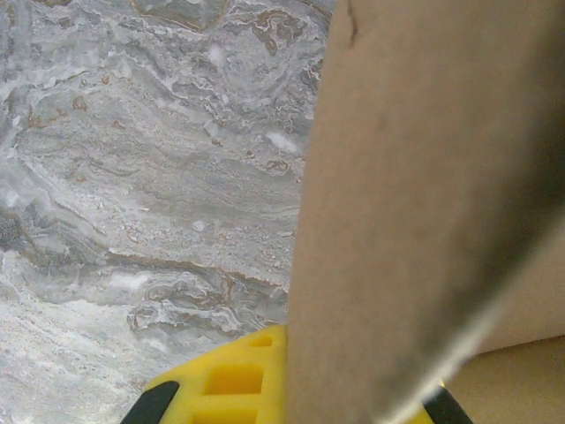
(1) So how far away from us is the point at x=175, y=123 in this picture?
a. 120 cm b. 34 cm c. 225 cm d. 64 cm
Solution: b
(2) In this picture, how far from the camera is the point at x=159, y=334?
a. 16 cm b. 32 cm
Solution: b
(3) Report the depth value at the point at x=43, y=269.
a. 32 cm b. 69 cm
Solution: a
